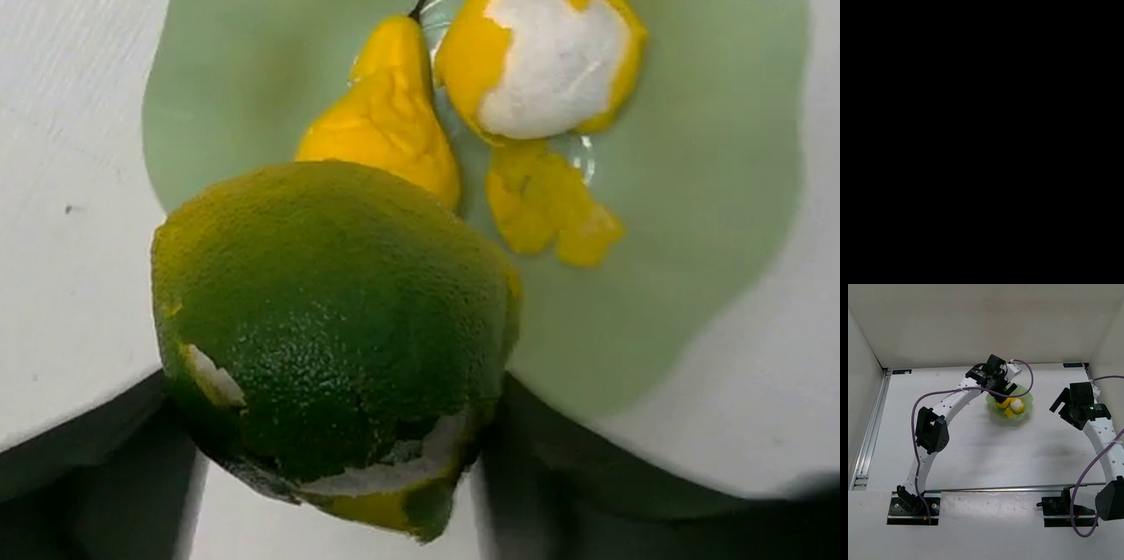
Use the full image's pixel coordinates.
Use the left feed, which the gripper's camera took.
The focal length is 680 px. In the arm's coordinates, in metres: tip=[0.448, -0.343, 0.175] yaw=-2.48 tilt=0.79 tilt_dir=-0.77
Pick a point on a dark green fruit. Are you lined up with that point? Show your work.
Dark green fruit: pixel (332, 327)
Where the gripper would land if it went straight down: (336, 367)
Error right in the image ≈ 0.009 m
Error up in the image ≈ 0.017 m
Image right, in the arm's axes = (cos(yaw), sin(yaw)) = (cos(-2.48), sin(-2.48)) = (-0.789, -0.614)
Image up, in the arm's axes = (-sin(yaw), cos(yaw)) = (0.614, -0.789)
Move = error right × image right + error up × image up = 0.009 × (-0.789, -0.614) + 0.017 × (0.614, -0.789) = (0.003, -0.019) m
New position = tip + move = (0.448, -0.343) + (0.003, -0.019) = (0.451, -0.362) m
Distance to move = √(0.003² + (-0.019)²) = 0.019 m
Lined up (within 0.02 m)? 0.019 < 0.02, so yes
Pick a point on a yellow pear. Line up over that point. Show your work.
Yellow pear: pixel (383, 123)
Where the gripper would land if it went straight down: (336, 367)
Error right in the image ≈ -0.001 m
Error up in the image ≈ 0.065 m
Image right, in the arm's axes = (cos(yaw), sin(yaw)) = (cos(-2.48), sin(-2.48)) = (-0.789, -0.614)
Image up, in the arm's axes = (-sin(yaw), cos(yaw)) = (0.614, -0.789)
Move = error right × image right + error up × image up = -0.001 × (-0.789, -0.614) + 0.065 × (0.614, -0.789) = (0.041, -0.051) m
New position = tip + move = (0.448, -0.343) + (0.041, -0.051) = (0.489, -0.394) m
Distance to move = √(0.041² + (-0.051)²) = 0.065 m
Lined up already (within 0.02 m)? 0.065 ≥ 0.02, so no
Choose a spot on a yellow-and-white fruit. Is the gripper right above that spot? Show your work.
Yellow-and-white fruit: pixel (547, 54)
Where the gripper would land if it went straight down: (336, 367)
Error right in the image ≈ 0.054 m
Error up in the image ≈ 0.087 m
Image right, in the arm's axes = (cos(yaw), sin(yaw)) = (cos(-2.48), sin(-2.48)) = (-0.789, -0.614)
Image up, in the arm's axes = (-sin(yaw), cos(yaw)) = (0.614, -0.789)
Move = error right × image right + error up × image up = 0.054 × (-0.789, -0.614) + 0.087 × (0.614, -0.789) = (0.011, -0.102) m
New position = tip + move = (0.448, -0.343) + (0.011, -0.102) = (0.459, -0.445) m
Distance to move = √(0.011² + (-0.102)²) = 0.103 m
Lined up (within 0.02 m)? 0.103 ≥ 0.02, so no
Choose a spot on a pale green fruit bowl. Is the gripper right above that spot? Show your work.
Pale green fruit bowl: pixel (718, 131)
Where the gripper would land if it went straight down: (336, 367)
Error right in the image ≈ 0.113 m
Error up in the image ≈ 0.062 m
Image right, in the arm's axes = (cos(yaw), sin(yaw)) = (cos(-2.48), sin(-2.48)) = (-0.789, -0.614)
Image up, in the arm's axes = (-sin(yaw), cos(yaw)) = (0.614, -0.789)
Move = error right × image right + error up × image up = 0.113 × (-0.789, -0.614) + 0.062 × (0.614, -0.789) = (-0.051, -0.118) m
New position = tip + move = (0.448, -0.343) + (-0.051, -0.118) = (0.397, -0.461) m
Distance to move = √((-0.051)² + (-0.118)²) = 0.129 m
Lined up (within 0.02 m)? 0.129 ≥ 0.02, so no
